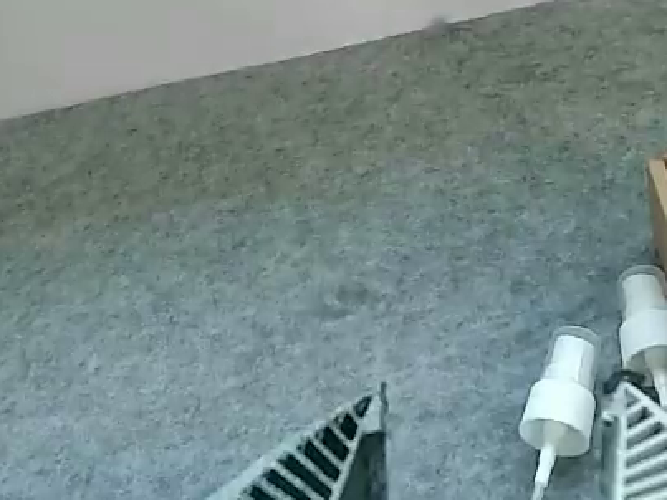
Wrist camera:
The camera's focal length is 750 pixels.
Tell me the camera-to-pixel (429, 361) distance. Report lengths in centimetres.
Approx. 28.3 centimeters
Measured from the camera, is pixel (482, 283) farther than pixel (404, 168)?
Nope
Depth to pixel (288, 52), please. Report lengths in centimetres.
Approx. 46.7 centimeters
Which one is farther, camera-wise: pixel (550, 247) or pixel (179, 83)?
Pixel (179, 83)
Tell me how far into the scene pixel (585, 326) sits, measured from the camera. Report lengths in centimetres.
Approx. 27.1 centimeters
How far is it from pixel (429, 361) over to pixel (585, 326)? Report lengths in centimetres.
Approx. 6.0 centimeters
